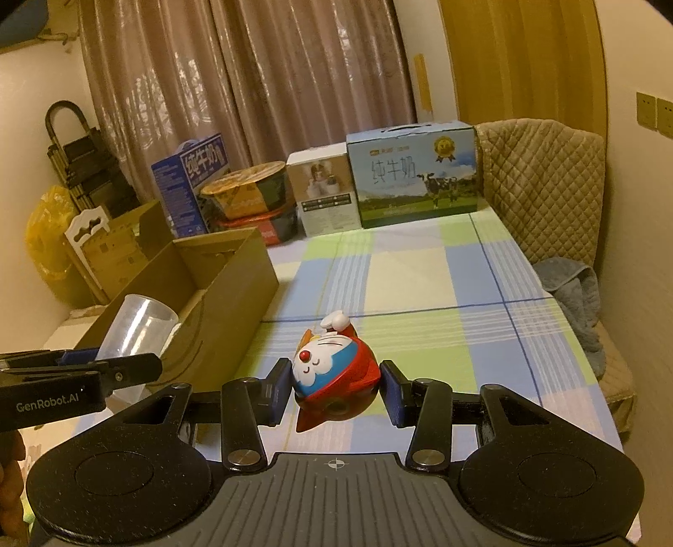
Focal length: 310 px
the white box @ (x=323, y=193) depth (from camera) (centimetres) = 65.8
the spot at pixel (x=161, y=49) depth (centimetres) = 116.9
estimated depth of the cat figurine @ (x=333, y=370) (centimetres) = 12.3
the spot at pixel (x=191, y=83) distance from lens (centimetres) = 130.9
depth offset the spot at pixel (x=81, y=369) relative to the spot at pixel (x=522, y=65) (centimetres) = -42.1
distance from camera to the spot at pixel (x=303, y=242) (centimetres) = 71.0
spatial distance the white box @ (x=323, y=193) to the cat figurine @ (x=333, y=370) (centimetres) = 58.8
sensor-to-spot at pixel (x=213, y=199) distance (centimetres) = 63.9
